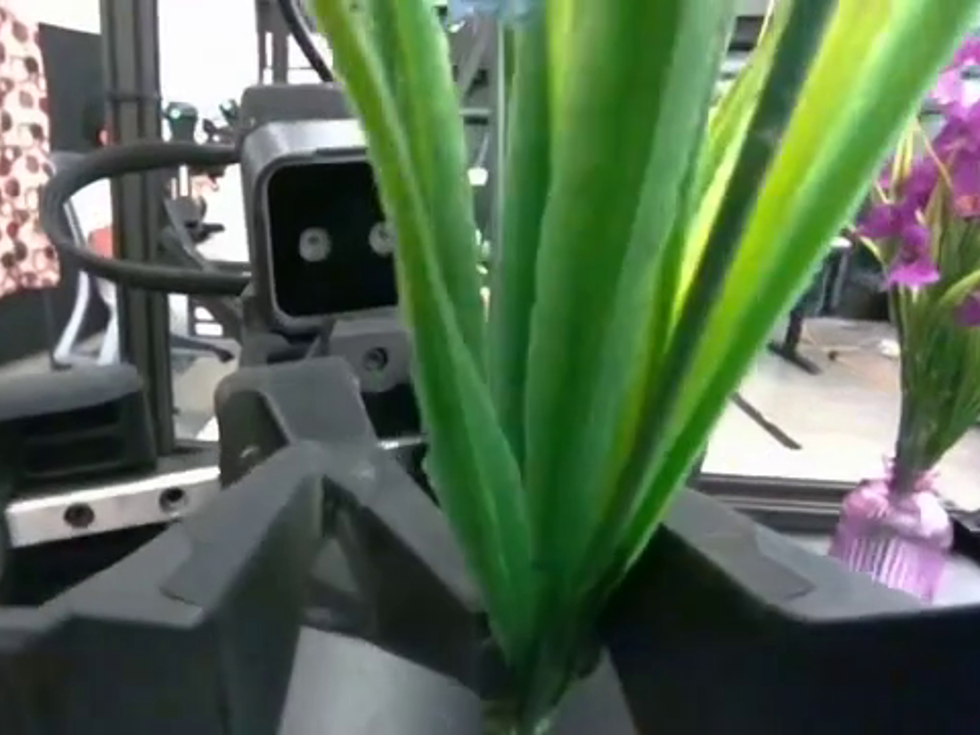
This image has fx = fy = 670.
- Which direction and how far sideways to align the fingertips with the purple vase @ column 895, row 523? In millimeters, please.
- Right by 310 mm
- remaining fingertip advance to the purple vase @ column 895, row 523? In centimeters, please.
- ~26.1 cm
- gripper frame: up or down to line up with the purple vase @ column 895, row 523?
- Down
